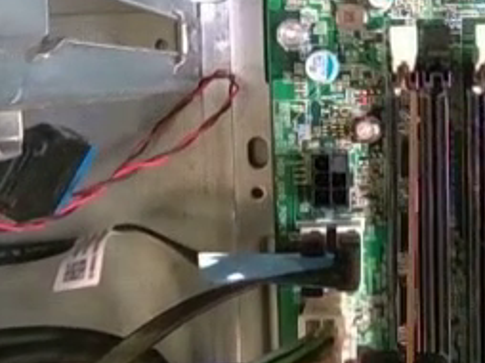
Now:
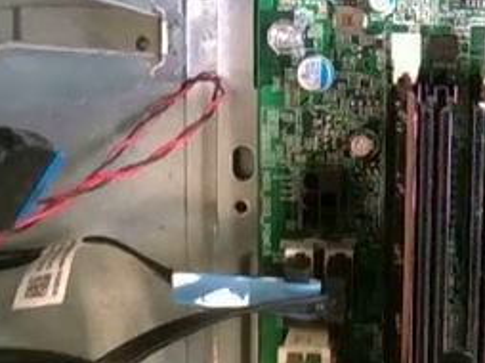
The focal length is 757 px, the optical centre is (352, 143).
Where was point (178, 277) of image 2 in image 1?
[203, 258]
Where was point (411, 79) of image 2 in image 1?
[409, 67]
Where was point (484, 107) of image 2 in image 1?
[476, 92]
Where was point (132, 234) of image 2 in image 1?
[159, 220]
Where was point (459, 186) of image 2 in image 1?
[457, 165]
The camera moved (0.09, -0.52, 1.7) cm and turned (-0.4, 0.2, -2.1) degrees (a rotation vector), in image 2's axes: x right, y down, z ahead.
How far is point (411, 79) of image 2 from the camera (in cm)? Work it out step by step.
Match in image 1: (409, 67)
Lens distortion: small
Corrected for the turn = (409, 67) rotated by (0.4, -0.2, 2.1) degrees = (409, 64)
Shift in y = 64 − 79 = -15 px
Pixels from centre = 64 − 143 = -79 px
Depth = (focal length × move down − pixels from centre × move ahead) ÷ shift = (757 × (-0.52) − (-79) × 1.7) ÷ (-15) = (-393.64 − (-134.3)) ÷ (-15) = -259.34 ÷ (-15) = 17.3 cm
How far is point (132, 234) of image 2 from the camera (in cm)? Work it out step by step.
Match in image 1: (159, 220)
Lens distortion: small
Corrected for the turn = (159, 220) rotated by (0.4, -0.2, 2.1) degrees = (154, 208)
Shift in y = 208 − 234 = -26 px
Pixels from centre = 208 − 143 = 65 px
Depth = (focal length × move down − pixels from centre × move ahead) ÷ shift = (757 × (-0.52) − 65 × 1.7) ÷ (-26) = (-393.64 − 110.5) ÷ (-26) = -504.14 ÷ (-26) = 19.4 cm
